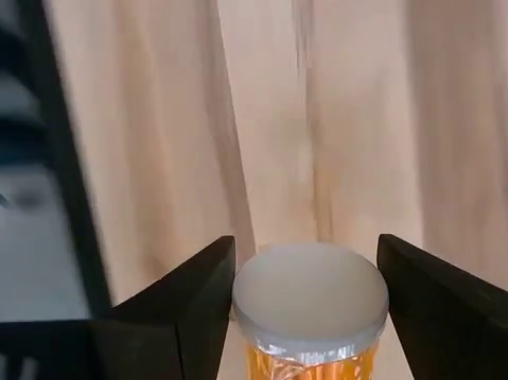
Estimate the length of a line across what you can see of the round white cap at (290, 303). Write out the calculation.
Physical size ≈ 3.9 cm
Opposite edges: (233, 303), (387, 303)
Size in the image = 387 − 233 = 154 px
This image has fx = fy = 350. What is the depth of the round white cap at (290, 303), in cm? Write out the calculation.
Distance from the camera = focal length × physical size ÷ size in the image = 350 × 3.9 ÷ 154 = 8.9 cm
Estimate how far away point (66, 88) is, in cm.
18.8
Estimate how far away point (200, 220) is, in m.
0.190
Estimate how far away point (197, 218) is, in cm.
19.0
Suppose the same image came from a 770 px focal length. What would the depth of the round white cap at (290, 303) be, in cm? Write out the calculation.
Distance from the camera = focal length × physical size ÷ size in the image = 770 × 3.9 ÷ 154 = 19.5 cm
